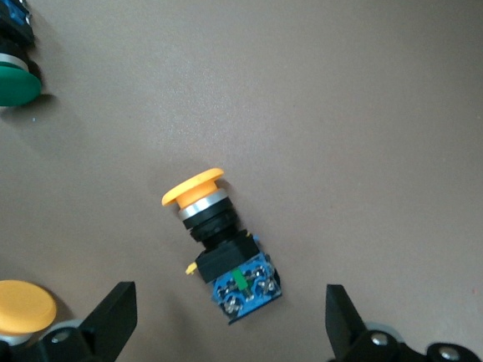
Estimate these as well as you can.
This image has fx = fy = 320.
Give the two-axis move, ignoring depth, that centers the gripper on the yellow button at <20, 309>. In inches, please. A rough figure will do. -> left: 4 inches, down: 0 inches
